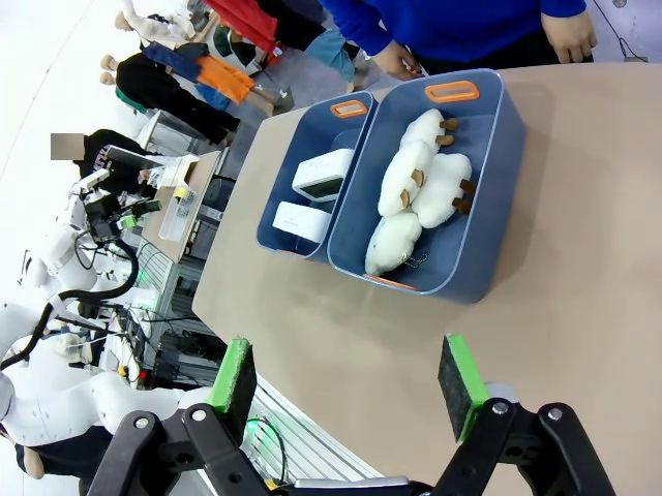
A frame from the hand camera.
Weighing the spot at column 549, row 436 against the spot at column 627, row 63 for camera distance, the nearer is the spot at column 549, row 436.
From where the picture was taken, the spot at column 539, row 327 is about 35.2 centimetres away.
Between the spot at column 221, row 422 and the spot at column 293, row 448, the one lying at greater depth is the spot at column 293, row 448.
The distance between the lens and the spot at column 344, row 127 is 69.0 centimetres.
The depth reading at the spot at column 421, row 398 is 43.0 centimetres.
